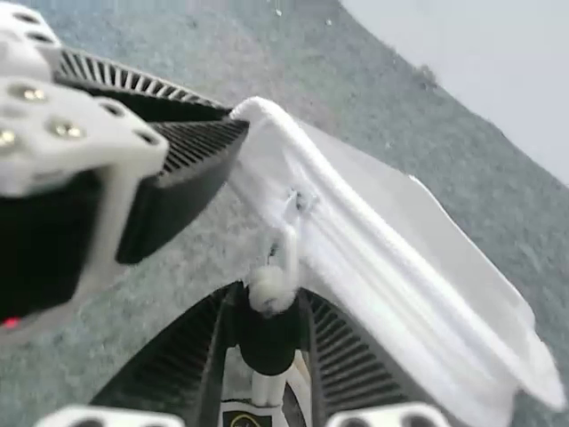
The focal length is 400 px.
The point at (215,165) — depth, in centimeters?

around 10.8 cm

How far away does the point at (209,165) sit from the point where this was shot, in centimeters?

around 10.5 cm

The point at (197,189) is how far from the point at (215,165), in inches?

around 0.4 in

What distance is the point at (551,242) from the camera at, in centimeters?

around 31.0 cm

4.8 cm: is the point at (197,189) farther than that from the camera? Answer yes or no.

yes

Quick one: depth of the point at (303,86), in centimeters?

around 36.5 cm

